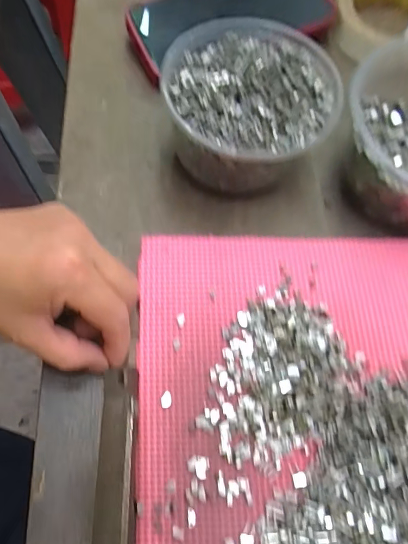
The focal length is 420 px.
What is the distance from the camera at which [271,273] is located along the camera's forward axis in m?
0.288

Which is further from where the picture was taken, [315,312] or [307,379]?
[315,312]

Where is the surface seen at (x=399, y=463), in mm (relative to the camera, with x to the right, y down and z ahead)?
(99, 100, 220)

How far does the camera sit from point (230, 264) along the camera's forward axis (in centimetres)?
29.0

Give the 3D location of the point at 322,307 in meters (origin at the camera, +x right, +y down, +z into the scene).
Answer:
(0.072, 0.025, 0.278)

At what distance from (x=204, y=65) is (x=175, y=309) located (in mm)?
163

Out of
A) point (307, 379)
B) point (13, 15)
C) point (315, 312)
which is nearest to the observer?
point (307, 379)

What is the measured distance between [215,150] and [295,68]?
0.263 feet

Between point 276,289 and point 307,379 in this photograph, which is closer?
point 307,379

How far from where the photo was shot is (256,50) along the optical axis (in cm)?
32.1

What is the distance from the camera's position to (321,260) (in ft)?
0.986

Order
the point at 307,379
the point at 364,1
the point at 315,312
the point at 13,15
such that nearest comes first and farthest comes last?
the point at 307,379 → the point at 315,312 → the point at 364,1 → the point at 13,15

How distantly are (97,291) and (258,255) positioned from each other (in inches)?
4.82

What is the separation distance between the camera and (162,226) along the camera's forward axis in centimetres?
31.9

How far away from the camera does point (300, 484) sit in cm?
22.4

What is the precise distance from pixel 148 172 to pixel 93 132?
5.8 cm

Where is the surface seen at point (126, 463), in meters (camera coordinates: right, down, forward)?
(-0.041, 0.103, 0.209)

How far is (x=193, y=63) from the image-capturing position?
1.030 ft

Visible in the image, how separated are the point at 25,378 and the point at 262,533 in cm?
82.9

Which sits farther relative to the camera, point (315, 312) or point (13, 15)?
point (13, 15)

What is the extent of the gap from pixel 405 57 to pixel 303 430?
336 mm

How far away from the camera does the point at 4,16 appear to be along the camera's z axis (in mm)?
667

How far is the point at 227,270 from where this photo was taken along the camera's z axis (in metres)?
0.286
